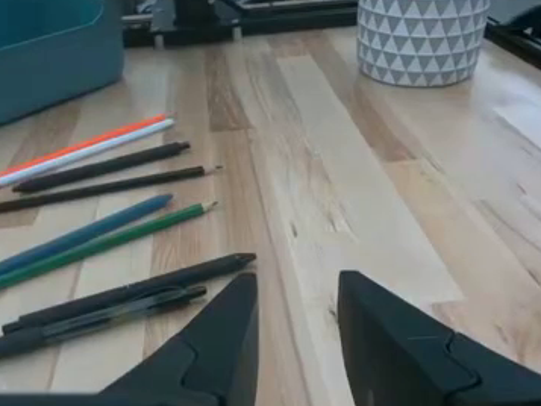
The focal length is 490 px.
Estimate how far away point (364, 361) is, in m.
0.09
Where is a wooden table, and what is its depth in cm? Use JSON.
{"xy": [493, 232], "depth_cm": 31.7}
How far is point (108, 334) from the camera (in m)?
0.27
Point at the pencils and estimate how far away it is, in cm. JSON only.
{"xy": [84, 152], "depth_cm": 42.9}
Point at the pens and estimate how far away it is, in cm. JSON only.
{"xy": [93, 306], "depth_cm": 27.0}
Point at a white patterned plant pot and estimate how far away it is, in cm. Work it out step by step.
Location: (425, 12)
Edges: (358, 13), (485, 13)
Span in pixels = 485 - 358 = 127 px
Physical span ≈ 12.3 cm
Depth = focal length × physical span / span in pixels = 490 × 12.3 / 127 = 47.5 cm
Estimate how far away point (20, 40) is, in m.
0.63
